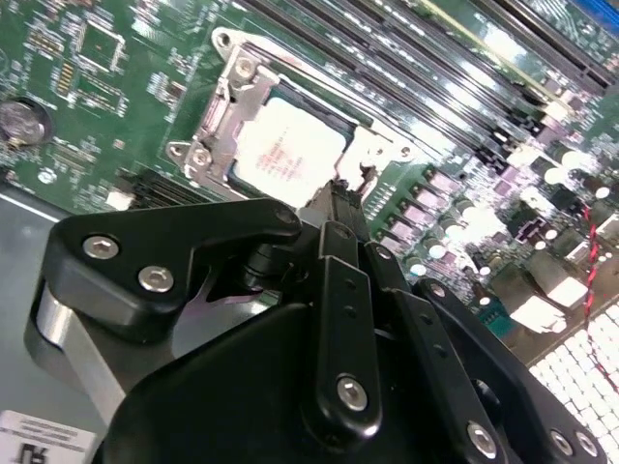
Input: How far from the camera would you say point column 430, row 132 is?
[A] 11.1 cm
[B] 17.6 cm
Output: B
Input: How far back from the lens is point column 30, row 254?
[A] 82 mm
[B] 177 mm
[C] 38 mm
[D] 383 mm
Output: B
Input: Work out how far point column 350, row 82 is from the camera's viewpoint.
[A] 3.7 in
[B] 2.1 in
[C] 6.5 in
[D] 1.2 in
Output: C
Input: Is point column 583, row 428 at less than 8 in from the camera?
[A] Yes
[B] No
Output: A
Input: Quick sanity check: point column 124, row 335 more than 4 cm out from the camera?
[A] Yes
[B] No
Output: A
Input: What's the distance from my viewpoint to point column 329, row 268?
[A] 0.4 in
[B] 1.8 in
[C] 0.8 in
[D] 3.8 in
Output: D
